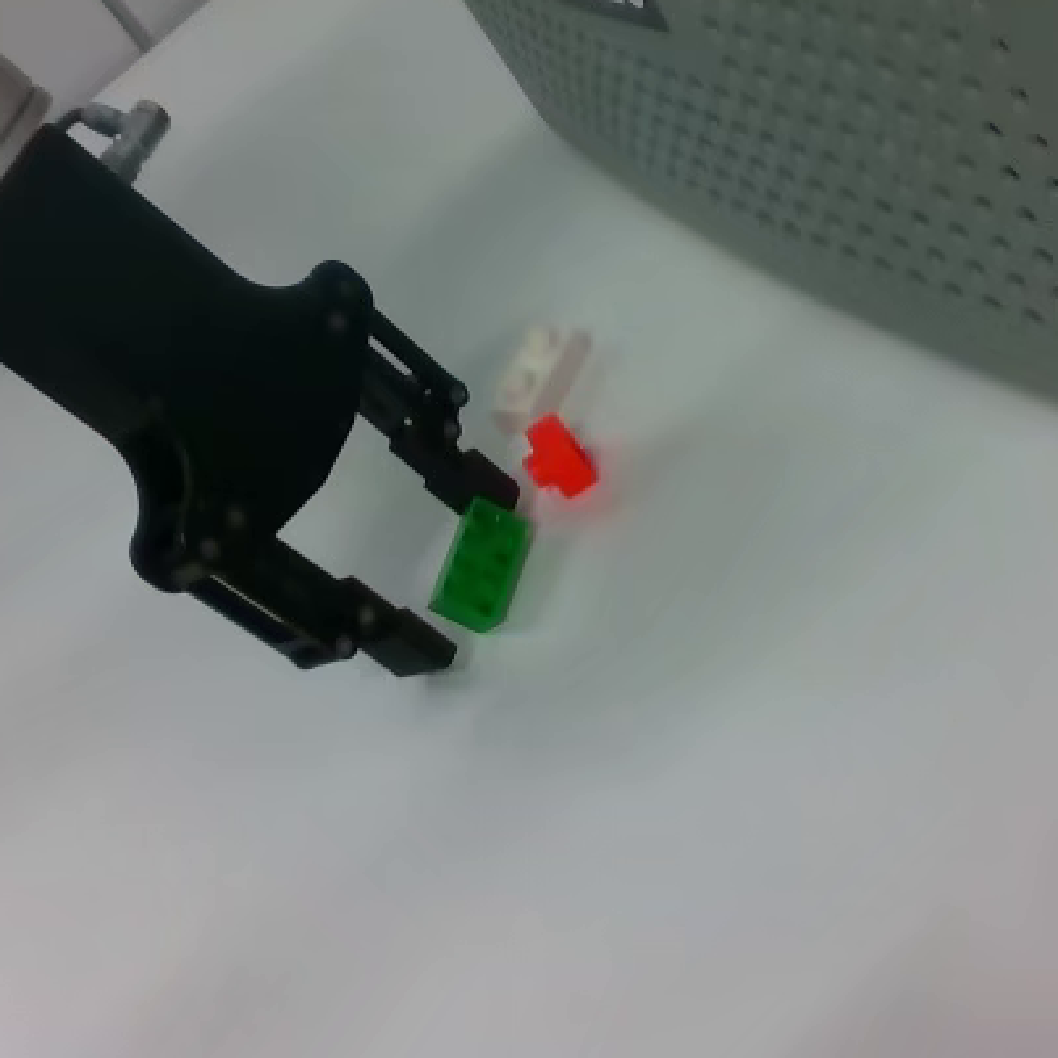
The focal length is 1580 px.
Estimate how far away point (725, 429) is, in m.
0.40
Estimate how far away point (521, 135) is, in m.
0.55
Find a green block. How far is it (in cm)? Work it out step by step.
Position in the image: (486, 568)
Edges: (446, 553), (517, 579)
Apparent size = √((517 − 446)² + (579 − 553)²) = 76 px
True size ≈ 1.9 cm
Depth = focal length × true size ÷ apparent size = 1580 × 1.9 ÷ 76 = 39.5 cm
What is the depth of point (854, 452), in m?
0.37
